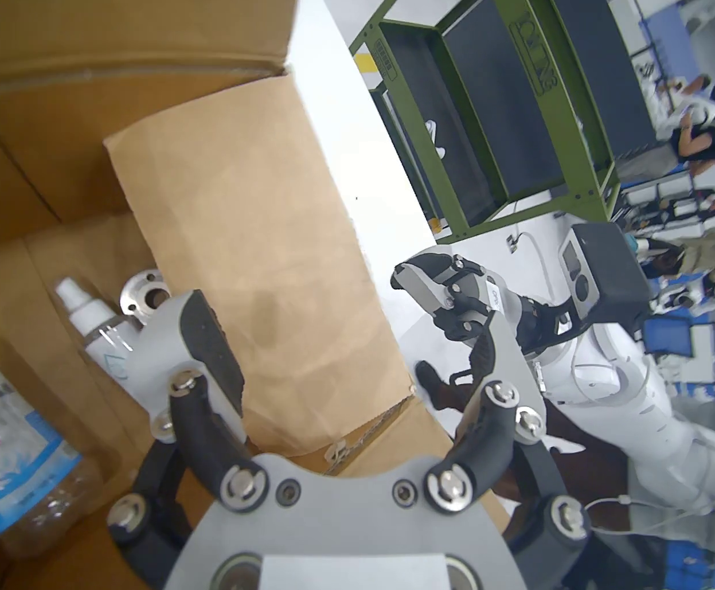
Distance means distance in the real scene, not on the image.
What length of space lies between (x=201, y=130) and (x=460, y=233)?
32.48 inches

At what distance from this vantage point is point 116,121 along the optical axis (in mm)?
141

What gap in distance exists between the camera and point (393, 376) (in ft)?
0.61

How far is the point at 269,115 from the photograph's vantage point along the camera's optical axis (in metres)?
0.16

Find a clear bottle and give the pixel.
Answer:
(26, 447)

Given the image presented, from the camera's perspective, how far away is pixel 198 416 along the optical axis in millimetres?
67

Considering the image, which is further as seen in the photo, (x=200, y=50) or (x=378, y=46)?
(x=378, y=46)

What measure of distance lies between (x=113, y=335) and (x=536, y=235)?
302.4cm

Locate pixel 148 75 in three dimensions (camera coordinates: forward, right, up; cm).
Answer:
(12.9, -10.7, 11.3)

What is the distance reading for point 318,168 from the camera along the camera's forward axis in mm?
172

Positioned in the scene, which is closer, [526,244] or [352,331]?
[352,331]

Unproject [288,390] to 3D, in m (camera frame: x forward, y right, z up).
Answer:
(0.171, -0.044, -0.061)

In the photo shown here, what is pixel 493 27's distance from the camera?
2.958ft

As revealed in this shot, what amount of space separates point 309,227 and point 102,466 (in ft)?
0.86

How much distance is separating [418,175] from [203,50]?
86.4 centimetres

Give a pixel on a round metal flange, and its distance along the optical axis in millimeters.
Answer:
[142, 289], 212 millimeters

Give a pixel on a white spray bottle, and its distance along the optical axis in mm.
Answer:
[94,323], 192 mm

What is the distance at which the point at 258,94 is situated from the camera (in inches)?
6.32

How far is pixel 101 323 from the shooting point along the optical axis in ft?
0.64

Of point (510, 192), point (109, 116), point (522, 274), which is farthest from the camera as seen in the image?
point (522, 274)
